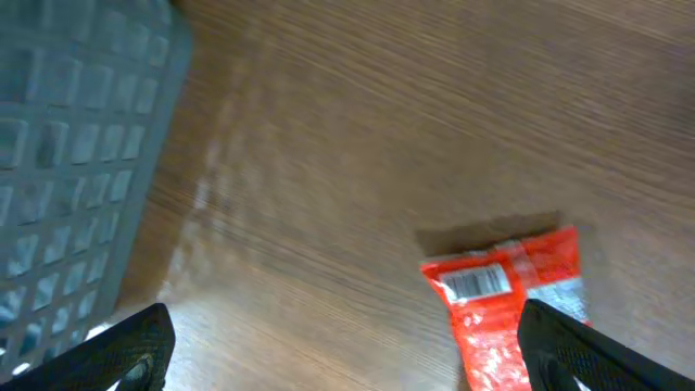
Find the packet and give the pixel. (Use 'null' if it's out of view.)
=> [510, 310]
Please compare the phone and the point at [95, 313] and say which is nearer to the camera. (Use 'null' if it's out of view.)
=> null
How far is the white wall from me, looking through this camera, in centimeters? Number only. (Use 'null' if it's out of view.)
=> null
